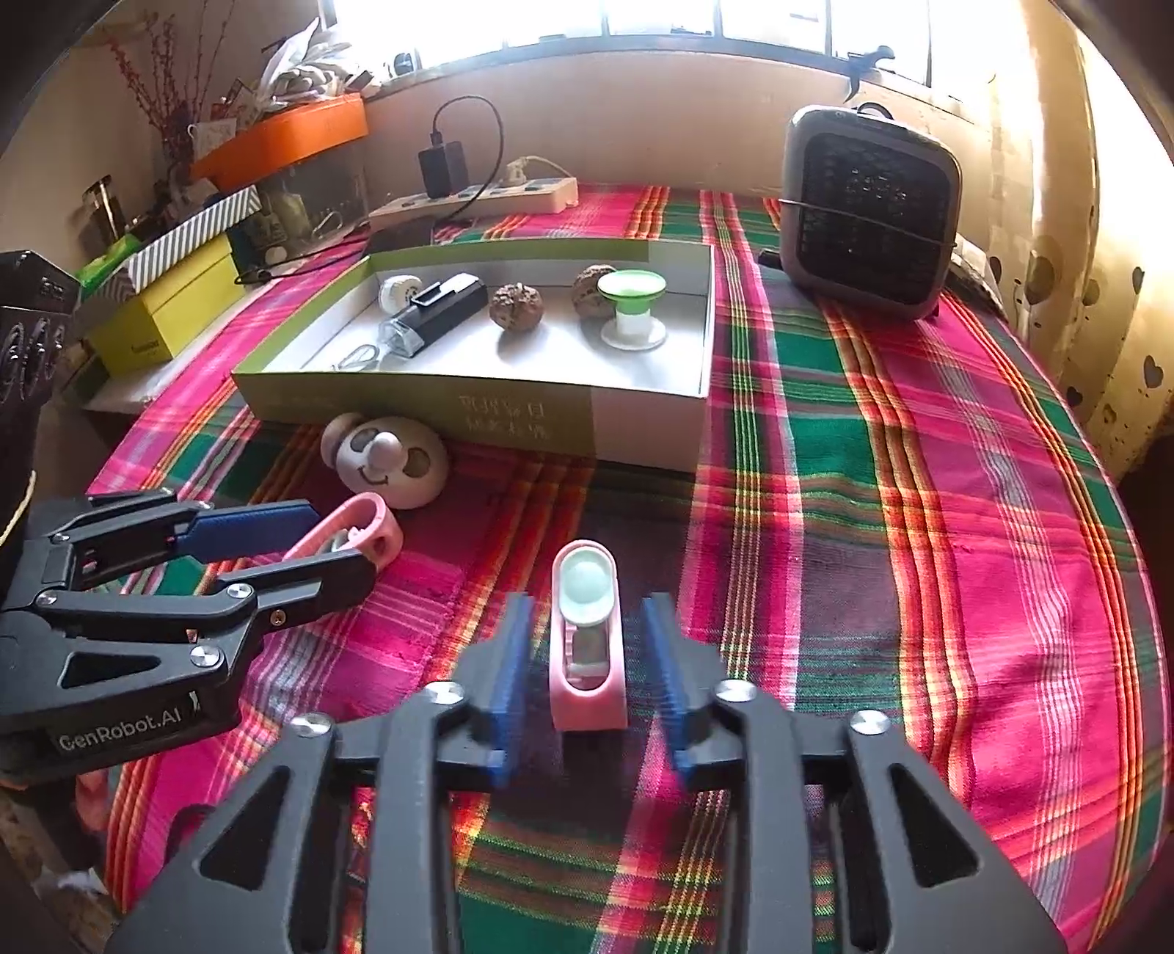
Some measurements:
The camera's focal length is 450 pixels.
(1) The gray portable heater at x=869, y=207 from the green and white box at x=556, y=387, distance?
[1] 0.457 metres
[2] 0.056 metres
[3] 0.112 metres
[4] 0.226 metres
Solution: 4
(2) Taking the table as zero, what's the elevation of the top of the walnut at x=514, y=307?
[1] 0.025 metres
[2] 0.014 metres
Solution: 1
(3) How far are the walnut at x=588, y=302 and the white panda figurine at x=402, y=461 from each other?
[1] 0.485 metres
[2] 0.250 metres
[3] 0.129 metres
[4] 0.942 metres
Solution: 3
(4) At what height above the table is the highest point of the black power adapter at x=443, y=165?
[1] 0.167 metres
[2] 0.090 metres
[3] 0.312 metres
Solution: 2
